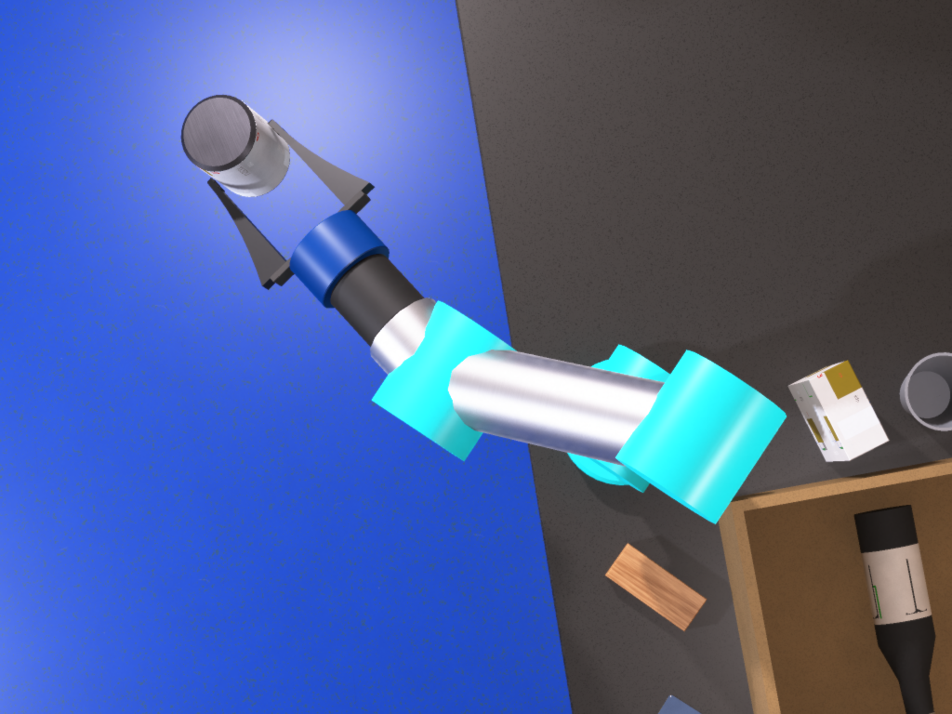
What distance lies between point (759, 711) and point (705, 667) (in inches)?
3.58

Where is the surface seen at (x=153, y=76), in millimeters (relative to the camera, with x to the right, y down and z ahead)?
(-454, -395, 3731)

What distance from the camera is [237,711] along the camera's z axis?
12.110 ft

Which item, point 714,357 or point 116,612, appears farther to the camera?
point 116,612

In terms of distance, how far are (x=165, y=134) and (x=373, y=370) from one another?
1.454ft

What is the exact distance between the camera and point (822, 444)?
274.6 centimetres

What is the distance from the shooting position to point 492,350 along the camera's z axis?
237.3cm

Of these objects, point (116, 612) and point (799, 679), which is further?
point (116, 612)

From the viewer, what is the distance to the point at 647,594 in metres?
2.752

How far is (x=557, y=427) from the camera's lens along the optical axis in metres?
2.293

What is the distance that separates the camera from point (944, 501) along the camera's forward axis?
9.106 feet

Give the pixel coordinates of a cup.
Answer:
(930,391)

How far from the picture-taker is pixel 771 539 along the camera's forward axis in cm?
277.3

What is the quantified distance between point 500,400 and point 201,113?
408 millimetres

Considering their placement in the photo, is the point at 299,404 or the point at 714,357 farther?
the point at 299,404

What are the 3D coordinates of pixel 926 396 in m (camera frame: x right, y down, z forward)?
(0.473, 0.041, 2.779)

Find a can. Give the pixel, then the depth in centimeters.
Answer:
(234,146), 245.5 centimeters

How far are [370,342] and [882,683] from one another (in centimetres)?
71.6

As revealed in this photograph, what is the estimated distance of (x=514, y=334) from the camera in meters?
2.785
